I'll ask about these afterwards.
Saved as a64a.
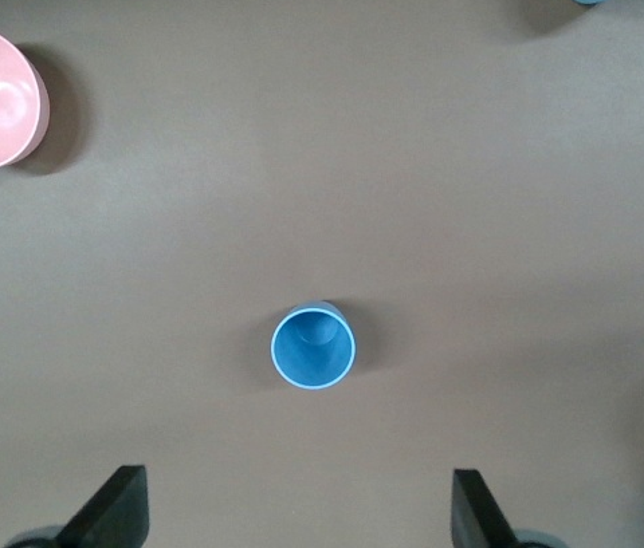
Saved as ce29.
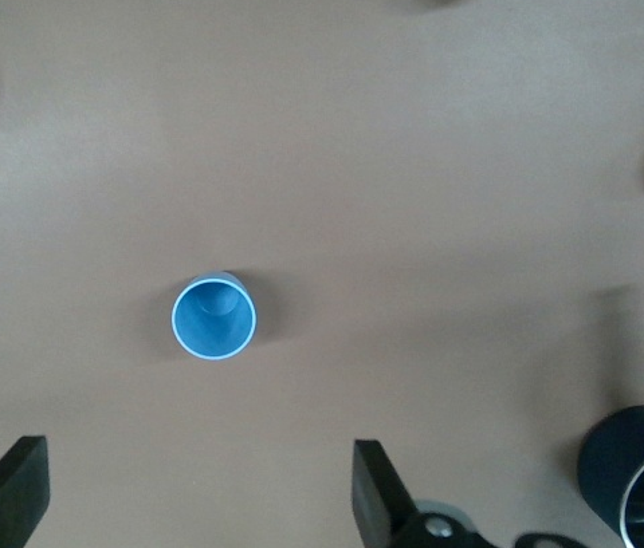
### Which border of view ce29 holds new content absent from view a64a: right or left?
right

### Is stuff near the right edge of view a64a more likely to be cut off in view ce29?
no

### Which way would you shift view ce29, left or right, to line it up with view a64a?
right

